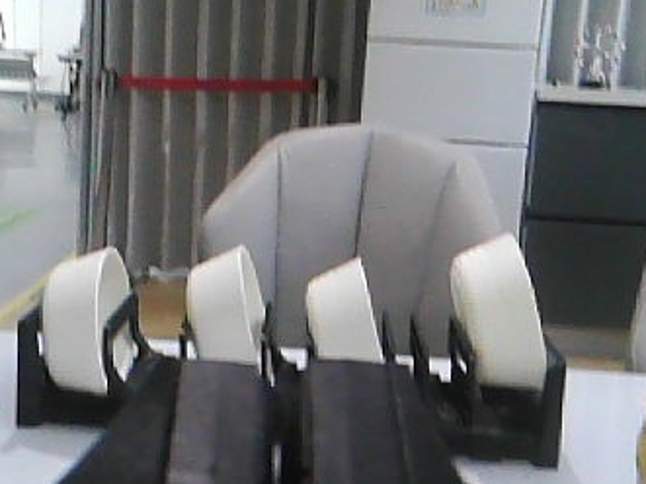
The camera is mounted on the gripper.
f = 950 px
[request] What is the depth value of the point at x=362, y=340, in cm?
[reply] Depth: 69.1 cm.
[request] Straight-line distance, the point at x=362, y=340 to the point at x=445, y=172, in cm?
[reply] Estimated: 85.7 cm.
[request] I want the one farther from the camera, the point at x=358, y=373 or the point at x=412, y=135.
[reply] The point at x=412, y=135 lies farther out.
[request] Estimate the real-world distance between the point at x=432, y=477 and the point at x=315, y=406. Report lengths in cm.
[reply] Roughly 1.6 cm in a straight line.
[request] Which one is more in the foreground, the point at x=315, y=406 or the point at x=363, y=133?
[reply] It looks like the point at x=315, y=406 is nearer.
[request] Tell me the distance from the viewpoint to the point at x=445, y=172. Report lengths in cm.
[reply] 151.3 cm, roughly.
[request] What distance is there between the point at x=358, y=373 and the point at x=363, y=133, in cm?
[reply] Looks like 149.5 cm.
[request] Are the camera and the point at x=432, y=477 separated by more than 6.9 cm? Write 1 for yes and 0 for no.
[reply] 1
